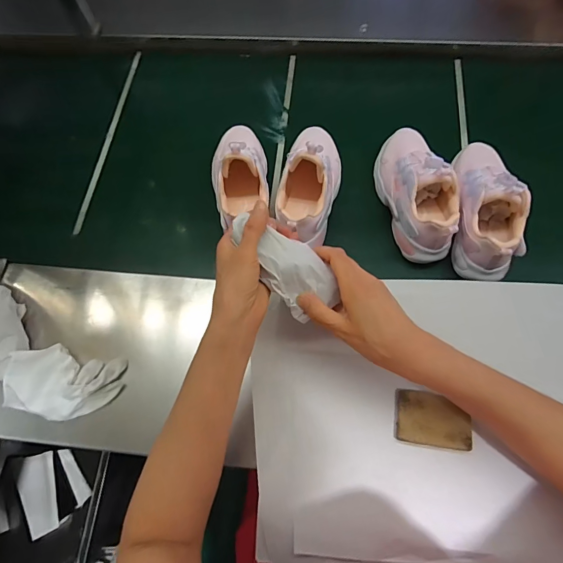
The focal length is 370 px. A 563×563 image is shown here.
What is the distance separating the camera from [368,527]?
0.357 meters

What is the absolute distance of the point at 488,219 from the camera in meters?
0.533

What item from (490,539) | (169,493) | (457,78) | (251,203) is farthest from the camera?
(457,78)

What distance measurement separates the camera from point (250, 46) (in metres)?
0.729

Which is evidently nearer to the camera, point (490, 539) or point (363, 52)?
point (490, 539)

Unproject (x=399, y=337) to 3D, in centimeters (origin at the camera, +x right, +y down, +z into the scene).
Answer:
(10.7, 5.1, 33.6)

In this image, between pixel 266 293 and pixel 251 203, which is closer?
pixel 266 293

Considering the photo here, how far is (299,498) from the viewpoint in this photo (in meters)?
0.371

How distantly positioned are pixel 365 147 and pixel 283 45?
0.879ft

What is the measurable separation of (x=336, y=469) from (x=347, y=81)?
662 mm

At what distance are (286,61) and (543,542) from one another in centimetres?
79.8

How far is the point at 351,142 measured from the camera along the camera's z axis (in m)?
0.678

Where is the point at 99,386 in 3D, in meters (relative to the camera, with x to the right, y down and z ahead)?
(-0.231, 0.134, 0.472)

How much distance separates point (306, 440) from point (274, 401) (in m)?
0.051

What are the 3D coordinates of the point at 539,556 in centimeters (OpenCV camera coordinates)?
(24.3, 25.9, 34.9)

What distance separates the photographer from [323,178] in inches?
20.11

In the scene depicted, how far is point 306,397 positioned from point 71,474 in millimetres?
690

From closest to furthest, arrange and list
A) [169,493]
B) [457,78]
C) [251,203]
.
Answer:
[169,493] → [251,203] → [457,78]

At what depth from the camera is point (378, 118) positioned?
68.6 centimetres

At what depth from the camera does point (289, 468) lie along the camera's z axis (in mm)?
380

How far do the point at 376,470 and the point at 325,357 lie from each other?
0.124 m

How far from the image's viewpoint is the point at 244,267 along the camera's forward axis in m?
0.341

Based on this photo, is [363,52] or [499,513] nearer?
[499,513]
